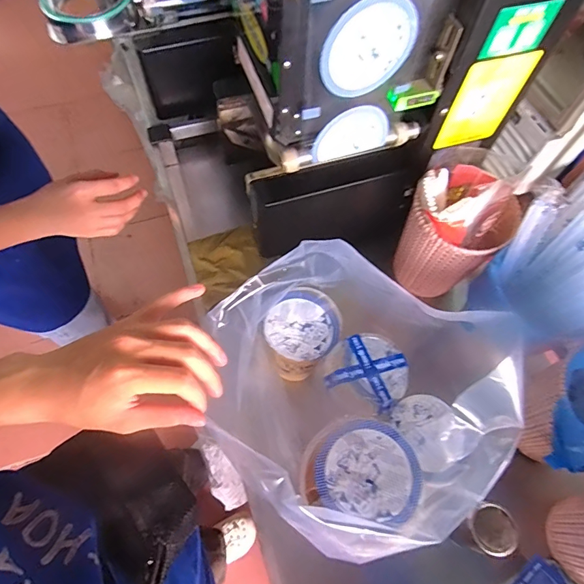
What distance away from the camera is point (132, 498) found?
37.3 centimetres

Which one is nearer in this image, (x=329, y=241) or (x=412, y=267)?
(x=329, y=241)

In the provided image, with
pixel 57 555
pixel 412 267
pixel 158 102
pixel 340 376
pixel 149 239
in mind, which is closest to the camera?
pixel 57 555

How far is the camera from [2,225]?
0.504 metres

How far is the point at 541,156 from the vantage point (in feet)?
4.985

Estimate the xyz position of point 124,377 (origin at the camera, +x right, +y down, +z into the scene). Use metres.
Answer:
(-0.116, 0.059, 0.279)

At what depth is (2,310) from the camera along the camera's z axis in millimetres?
785

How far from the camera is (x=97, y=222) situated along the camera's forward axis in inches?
20.16

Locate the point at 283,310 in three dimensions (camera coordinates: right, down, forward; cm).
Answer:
(-1.1, 2.3, 49.7)

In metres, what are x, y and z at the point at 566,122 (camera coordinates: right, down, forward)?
(0.929, -0.573, 1.426)

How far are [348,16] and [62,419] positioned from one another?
408 mm

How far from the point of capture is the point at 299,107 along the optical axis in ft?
1.482

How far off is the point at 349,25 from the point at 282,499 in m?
0.417

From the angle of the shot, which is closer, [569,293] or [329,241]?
[329,241]

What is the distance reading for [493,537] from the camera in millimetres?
462

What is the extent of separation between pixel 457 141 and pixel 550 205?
149mm

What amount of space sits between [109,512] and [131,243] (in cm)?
141.5

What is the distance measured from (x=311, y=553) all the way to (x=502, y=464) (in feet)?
1.769

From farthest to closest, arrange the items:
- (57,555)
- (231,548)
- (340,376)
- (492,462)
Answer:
(231,548) > (340,376) > (492,462) > (57,555)

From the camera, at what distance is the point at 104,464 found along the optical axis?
37.2 cm

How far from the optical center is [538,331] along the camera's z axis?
1.681 ft

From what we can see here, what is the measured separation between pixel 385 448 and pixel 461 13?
0.431 meters

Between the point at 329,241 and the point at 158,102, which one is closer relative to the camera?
the point at 329,241
